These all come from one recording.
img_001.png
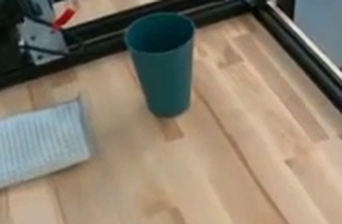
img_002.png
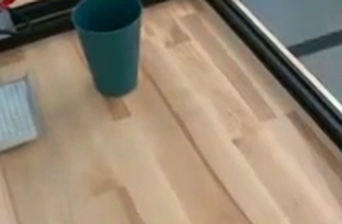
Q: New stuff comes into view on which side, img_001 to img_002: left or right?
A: Right.
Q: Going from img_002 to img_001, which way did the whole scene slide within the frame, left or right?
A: Right.
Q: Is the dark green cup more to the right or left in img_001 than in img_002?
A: Right.
